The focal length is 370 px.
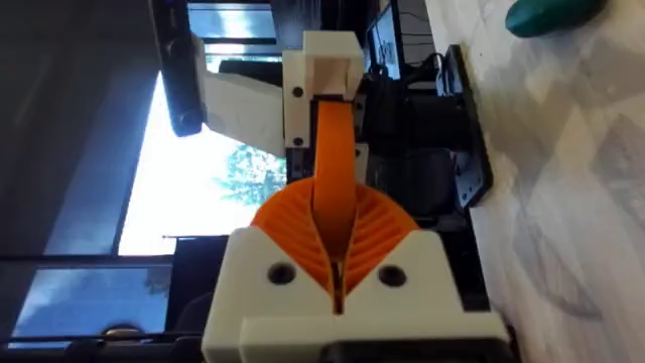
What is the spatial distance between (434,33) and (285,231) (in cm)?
51.4

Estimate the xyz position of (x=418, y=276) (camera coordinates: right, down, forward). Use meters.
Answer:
(0.028, 0.030, 0.111)

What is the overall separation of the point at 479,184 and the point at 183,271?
1.682 m

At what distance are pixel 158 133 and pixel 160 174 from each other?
0.336 m

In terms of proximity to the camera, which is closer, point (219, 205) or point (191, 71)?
point (191, 71)

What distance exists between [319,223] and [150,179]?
8.961 ft

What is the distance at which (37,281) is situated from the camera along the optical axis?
216.7 centimetres

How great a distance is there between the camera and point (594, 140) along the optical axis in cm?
23.5

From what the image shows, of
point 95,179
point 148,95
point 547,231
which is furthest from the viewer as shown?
point 148,95

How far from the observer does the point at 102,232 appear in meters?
2.334

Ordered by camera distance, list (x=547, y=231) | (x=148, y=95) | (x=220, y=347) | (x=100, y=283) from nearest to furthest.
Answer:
(x=220, y=347), (x=547, y=231), (x=100, y=283), (x=148, y=95)

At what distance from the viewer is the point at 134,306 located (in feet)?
7.064

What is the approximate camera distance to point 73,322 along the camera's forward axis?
6.847 ft

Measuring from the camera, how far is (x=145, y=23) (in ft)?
10.046

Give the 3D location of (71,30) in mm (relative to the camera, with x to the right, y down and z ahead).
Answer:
(-2054, -1171, 2956)

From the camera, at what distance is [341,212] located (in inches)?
5.71

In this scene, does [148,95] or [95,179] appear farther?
[148,95]

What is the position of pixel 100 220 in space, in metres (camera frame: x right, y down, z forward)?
(-1.455, 0.283, 2.366)

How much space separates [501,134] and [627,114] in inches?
5.73

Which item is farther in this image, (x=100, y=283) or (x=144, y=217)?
(x=144, y=217)

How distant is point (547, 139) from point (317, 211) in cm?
22.5

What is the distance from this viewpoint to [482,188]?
14.82 inches

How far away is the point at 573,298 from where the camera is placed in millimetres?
254
